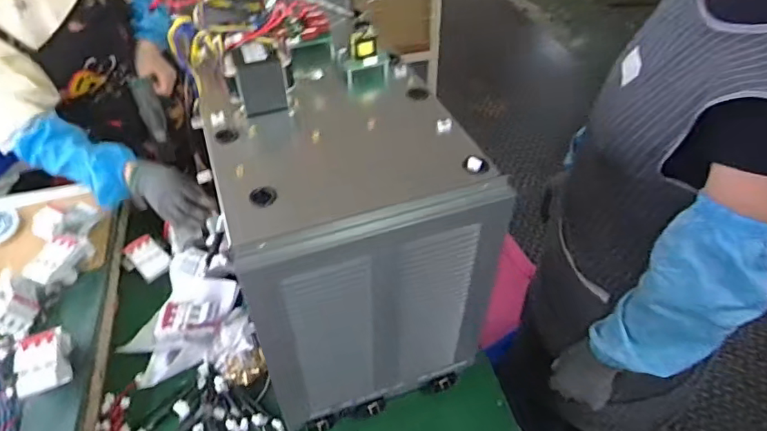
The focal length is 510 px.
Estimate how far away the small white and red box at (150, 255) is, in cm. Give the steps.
Edges: (129, 243), (161, 275)
Actual size ≈ 9.3 cm
Apparent size = √((161 − 129)² + (275 − 243)²) = 45 px
Distance from the camera = focal length × actual size ÷ apparent size = 510 × 9.3 ÷ 45 = 105.4 cm
